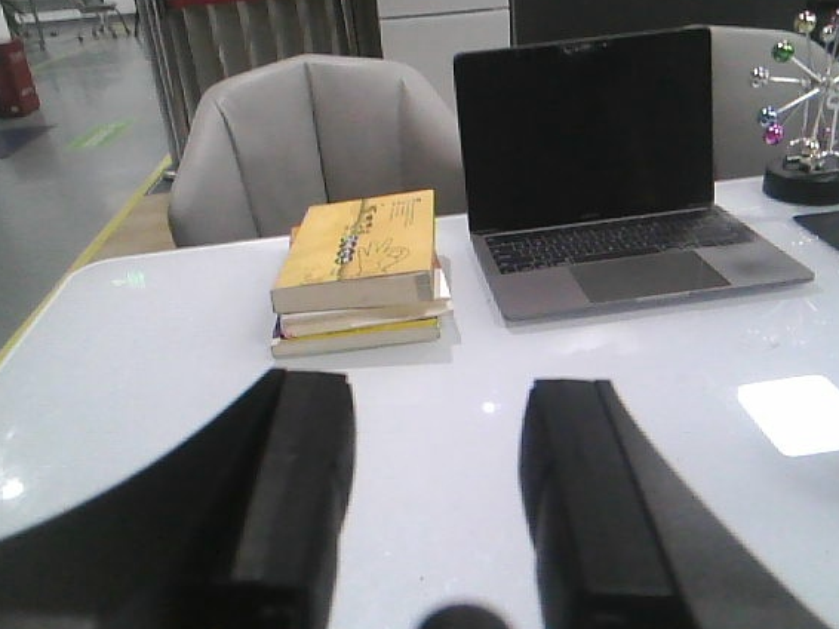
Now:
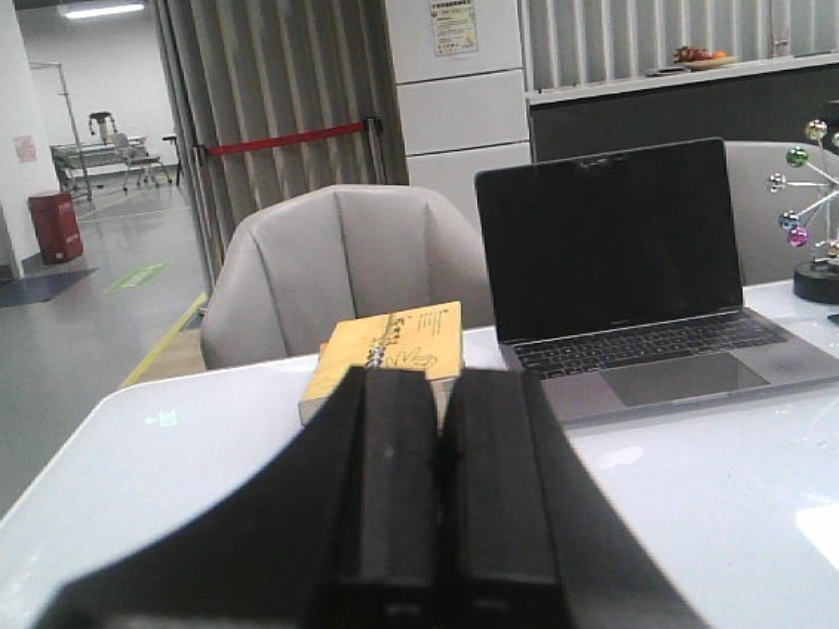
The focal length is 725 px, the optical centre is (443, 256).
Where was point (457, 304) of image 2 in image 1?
[430, 193]
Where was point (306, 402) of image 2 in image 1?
[278, 291]
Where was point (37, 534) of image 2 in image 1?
[12, 411]
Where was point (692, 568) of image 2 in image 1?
hidden
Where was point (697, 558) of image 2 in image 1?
hidden
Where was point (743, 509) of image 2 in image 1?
[694, 406]
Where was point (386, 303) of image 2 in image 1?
[357, 183]
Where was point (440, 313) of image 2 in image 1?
[414, 202]
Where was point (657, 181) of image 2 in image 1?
[640, 72]
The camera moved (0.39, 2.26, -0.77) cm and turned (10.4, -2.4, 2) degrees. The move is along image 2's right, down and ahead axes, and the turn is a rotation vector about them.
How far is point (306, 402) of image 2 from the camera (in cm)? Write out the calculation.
Same point in image 1: (278, 291)
Lens distortion: small
Without the rotation = (278, 291) rotated by (-10.4, 2.4, -2) degrees = (309, 430)
Disparity in y = 430 - 402 = 28 px
Pixels from centre = 430 - 256 = 174 px
Depth = (focal length * move down - pixels from centre * move ahead) / disparity = (725 * 2.26 - 174 * (-0.77)) / 28 = (1638.5 - (-133.98)) / 28 = 1772.48 / 28 = 63.3 cm
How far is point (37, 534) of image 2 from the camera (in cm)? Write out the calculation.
Same point in image 1: (12, 411)
Lens distortion: small
Without the rotation = (12, 411) rotated by (-10.4, 2.4, -2) degrees = (36, 565)
Disparity in y = 565 - 534 = 31 px
Pixels from centre = 565 - 256 = 309 px
Depth = (focal length * move down - pixels from centre * move ahead) / disparity = (725 * 2.26 - 309 * (-0.77)) / 31 = (1638.5 - (-237.93)) / 31 = 1876.43 / 31 = 60.5 cm
